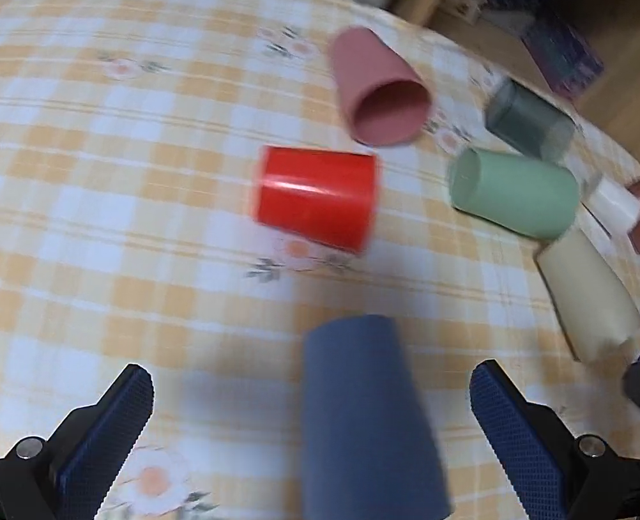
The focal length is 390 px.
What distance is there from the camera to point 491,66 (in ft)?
1.56

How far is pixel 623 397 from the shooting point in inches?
11.94

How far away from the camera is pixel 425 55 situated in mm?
422

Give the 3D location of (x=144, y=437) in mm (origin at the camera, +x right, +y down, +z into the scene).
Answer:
(-92, 94, 177)

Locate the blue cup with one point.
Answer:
(366, 432)

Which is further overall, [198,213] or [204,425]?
[198,213]

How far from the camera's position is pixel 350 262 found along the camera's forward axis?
26.4cm

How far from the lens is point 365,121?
0.33 metres

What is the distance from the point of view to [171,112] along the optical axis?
0.27 metres

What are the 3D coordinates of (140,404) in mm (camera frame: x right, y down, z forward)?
(-51, 42, 99)

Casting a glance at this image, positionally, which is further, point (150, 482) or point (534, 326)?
point (534, 326)

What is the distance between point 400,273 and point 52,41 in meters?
0.38

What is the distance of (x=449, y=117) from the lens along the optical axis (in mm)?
384

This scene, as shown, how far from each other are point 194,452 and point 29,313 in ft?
0.40

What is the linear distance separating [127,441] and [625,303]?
0.35 meters

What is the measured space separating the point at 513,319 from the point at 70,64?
17.21 inches

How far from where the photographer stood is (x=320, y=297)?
246 millimetres
